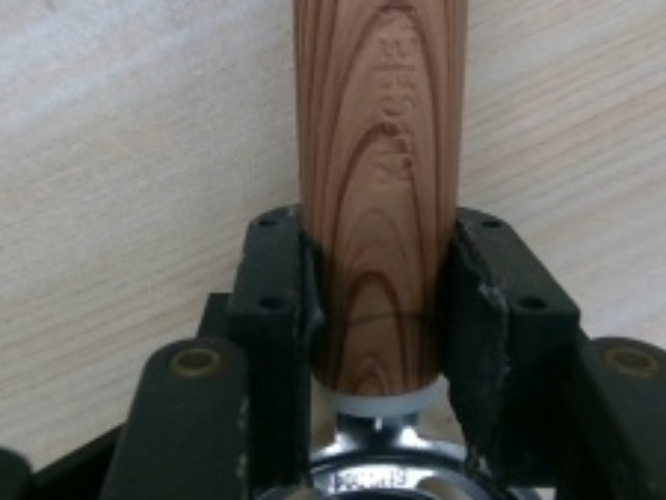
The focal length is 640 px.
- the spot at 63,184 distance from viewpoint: 153 mm
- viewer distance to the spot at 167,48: 150 mm
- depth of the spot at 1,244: 155 mm
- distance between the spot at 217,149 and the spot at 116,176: 25 mm
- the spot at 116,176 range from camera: 154 mm
